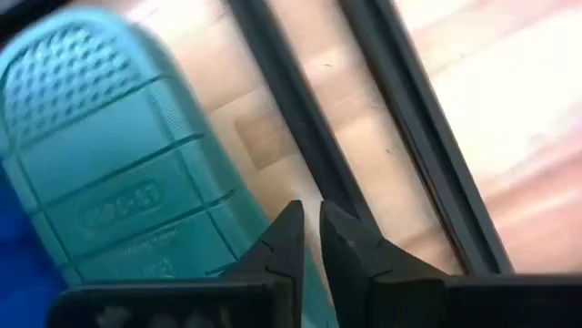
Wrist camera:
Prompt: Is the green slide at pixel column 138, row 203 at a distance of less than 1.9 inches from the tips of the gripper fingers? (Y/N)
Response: N

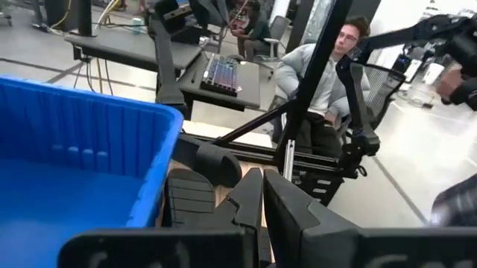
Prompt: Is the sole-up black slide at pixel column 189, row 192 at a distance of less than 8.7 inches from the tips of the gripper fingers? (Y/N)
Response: N

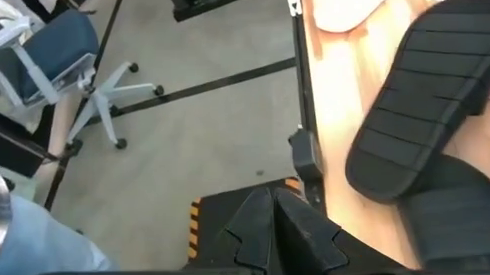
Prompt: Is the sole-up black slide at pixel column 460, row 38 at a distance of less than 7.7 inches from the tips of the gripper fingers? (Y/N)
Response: N

